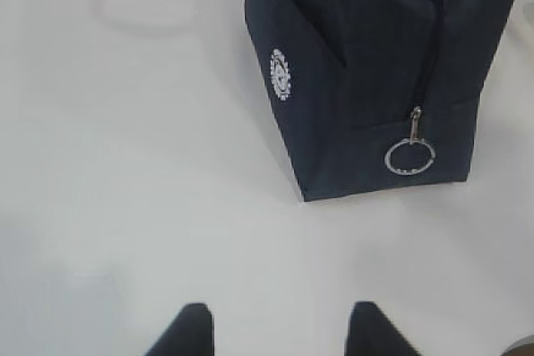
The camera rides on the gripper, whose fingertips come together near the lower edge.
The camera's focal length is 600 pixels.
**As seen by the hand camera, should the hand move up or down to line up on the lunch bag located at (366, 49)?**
up

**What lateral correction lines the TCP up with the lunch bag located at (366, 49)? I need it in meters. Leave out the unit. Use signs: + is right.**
0.05

